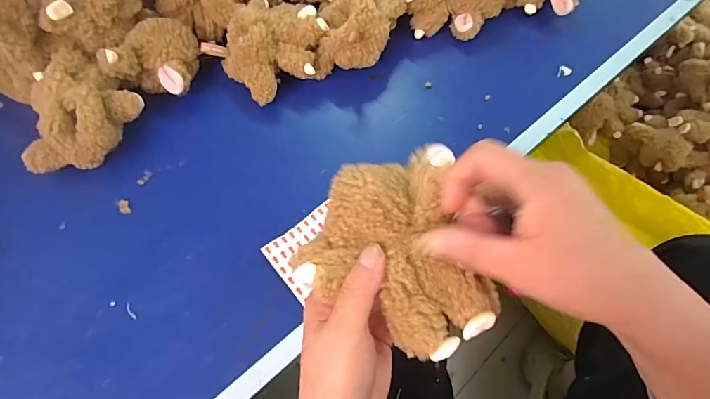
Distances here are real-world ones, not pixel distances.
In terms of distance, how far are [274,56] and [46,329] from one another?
345mm

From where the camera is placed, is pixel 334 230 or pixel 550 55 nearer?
pixel 334 230

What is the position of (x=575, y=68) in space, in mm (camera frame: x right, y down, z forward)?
(251, -149, 475)

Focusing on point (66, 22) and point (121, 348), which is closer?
point (121, 348)

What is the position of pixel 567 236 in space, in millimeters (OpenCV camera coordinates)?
(111, 19, 218)

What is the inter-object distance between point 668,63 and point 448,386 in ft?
2.556

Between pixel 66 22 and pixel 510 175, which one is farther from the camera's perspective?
pixel 66 22

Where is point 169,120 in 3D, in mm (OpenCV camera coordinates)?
(-208, -89, 466)

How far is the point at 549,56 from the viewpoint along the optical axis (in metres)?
0.488

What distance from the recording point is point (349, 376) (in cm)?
24.2

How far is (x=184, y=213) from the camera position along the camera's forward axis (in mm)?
416

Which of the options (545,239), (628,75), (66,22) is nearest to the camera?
(545,239)

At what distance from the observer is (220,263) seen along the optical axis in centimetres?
39.0

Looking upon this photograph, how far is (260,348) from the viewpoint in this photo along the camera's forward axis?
1.197 feet

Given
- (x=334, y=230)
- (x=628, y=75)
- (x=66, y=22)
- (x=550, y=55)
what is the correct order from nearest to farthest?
1. (x=334, y=230)
2. (x=66, y=22)
3. (x=550, y=55)
4. (x=628, y=75)

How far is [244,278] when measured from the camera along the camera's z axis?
38.5 centimetres

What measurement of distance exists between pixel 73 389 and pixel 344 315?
268mm

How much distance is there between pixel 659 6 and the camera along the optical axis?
514mm

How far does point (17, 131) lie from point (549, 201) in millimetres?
568

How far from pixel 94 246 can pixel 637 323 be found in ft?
1.472

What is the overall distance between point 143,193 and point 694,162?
828 millimetres

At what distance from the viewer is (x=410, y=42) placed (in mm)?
507

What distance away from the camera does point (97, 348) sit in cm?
36.7
